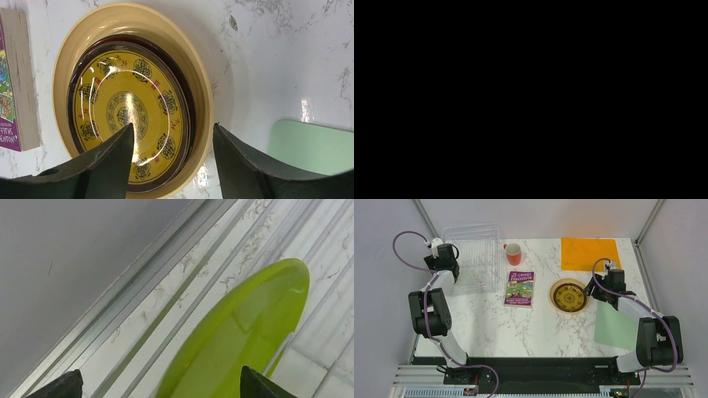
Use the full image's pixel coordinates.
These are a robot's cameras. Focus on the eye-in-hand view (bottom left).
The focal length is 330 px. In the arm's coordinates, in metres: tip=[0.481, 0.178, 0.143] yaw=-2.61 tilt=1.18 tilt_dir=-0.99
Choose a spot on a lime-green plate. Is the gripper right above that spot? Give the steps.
Lime-green plate: pixel (227, 361)
Spot straight below the gripper: (160, 378)
Offset right in the picture ≈ 0.031 m
Offset up in the picture ≈ 0.009 m
Picture right, in the arm's axes = (cos(yaw), sin(yaw)) = (cos(-2.61), sin(-2.61)) = (-0.862, -0.507)
Picture up, in the arm's axes = (-sin(yaw), cos(yaw)) = (0.507, -0.862)
Move = offset right × picture right + offset up × picture up = 0.031 × (-0.862, -0.507) + 0.009 × (0.507, -0.862) = (-0.022, -0.023) m
New position = tip + move = (0.481, 0.178) + (-0.022, -0.023) = (0.459, 0.155) m
Length of the move = √((-0.022)² + (-0.023)²) = 0.032 m
Lined up (within 0.02 m)? 0.032 ≥ 0.02, so no
